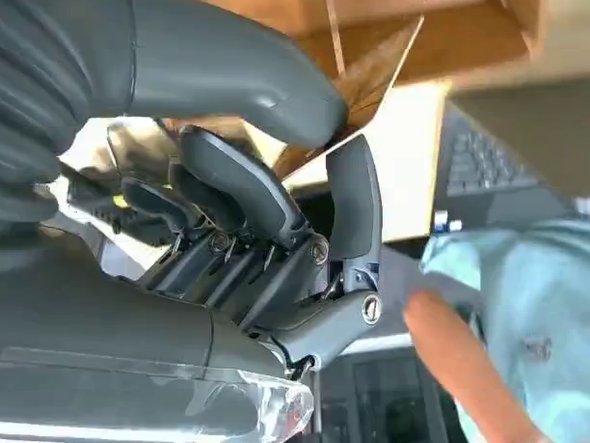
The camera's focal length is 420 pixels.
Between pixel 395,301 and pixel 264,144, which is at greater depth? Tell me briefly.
It's pixel 395,301.

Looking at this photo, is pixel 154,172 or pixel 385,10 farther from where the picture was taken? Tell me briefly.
Farther: pixel 154,172

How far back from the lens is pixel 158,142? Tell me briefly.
Close to 17.2 inches.

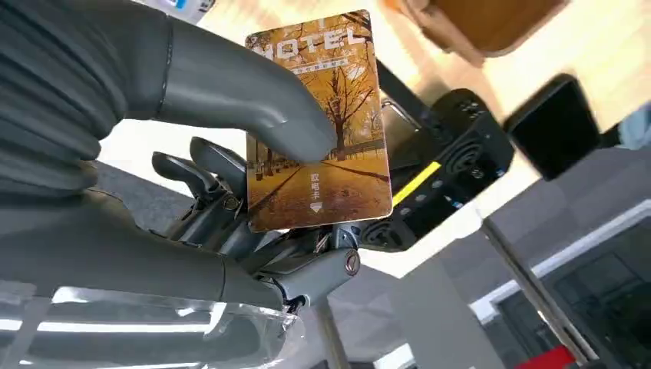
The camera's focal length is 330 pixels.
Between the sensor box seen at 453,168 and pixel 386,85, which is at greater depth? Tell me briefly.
It's the sensor box seen at 453,168.

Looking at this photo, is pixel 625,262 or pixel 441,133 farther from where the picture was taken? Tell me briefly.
Farther: pixel 625,262

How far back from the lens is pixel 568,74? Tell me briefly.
Close to 13.4 inches.

